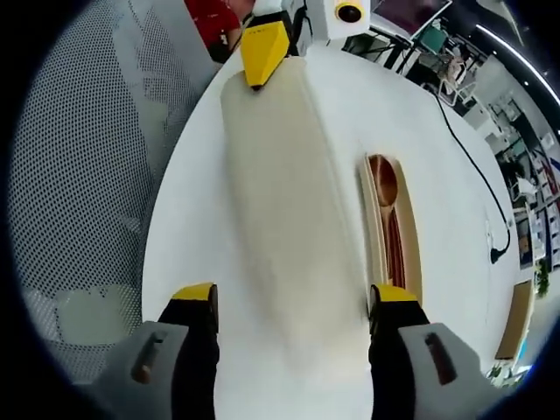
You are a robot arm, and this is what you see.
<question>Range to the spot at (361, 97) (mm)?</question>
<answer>267 mm.</answer>
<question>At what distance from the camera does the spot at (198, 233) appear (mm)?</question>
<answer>145 mm.</answer>
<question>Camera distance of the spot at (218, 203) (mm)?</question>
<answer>158 mm.</answer>
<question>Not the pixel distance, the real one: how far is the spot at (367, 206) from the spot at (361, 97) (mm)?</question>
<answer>216 mm.</answer>
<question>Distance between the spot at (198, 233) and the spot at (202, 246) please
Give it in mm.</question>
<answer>12 mm.</answer>
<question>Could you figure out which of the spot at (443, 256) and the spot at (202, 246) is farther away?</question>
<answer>The spot at (443, 256).</answer>
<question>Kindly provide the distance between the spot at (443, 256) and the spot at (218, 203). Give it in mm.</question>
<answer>285 mm.</answer>
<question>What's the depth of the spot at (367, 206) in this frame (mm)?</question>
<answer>176 mm.</answer>
